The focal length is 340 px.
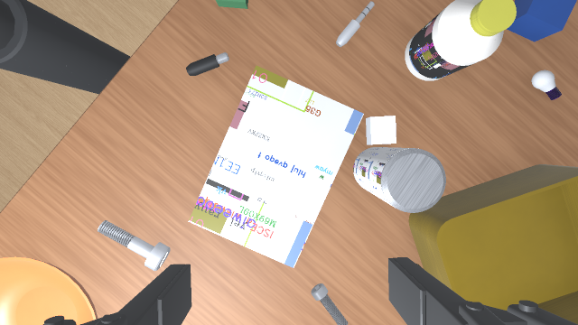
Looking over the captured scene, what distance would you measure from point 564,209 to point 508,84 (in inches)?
6.47

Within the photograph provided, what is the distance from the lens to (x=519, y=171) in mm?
405

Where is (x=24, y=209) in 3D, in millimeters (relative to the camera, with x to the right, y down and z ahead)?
(-321, 58, 414)

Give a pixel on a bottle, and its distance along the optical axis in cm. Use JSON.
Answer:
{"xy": [459, 37], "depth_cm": 29.7}

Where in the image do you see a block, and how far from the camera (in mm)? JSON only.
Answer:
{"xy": [381, 130], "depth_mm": 382}

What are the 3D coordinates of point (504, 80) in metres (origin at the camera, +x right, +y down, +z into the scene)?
(0.254, -0.096, 0.402)

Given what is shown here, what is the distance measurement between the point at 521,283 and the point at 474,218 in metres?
0.099

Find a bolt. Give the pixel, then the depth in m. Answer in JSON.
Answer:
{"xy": [328, 303], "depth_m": 0.403}

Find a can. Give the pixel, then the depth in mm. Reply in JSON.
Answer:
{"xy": [401, 177], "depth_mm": 274}

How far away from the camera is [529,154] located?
1.332 ft

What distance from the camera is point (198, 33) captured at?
401mm

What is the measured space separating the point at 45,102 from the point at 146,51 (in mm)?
923

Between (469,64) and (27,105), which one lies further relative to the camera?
(27,105)

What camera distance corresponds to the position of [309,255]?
41.5cm

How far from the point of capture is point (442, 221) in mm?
336

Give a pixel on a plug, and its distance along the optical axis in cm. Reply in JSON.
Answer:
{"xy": [206, 64], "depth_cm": 38.9}

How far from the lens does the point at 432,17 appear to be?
0.398 metres

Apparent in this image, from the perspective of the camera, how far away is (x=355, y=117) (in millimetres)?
394

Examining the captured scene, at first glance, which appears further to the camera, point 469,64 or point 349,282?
point 349,282

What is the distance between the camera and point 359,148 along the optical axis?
0.407 meters

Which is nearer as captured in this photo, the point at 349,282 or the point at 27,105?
the point at 349,282

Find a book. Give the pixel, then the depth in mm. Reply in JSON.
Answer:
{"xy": [275, 166], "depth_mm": 397}

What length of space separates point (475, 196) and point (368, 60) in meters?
0.194
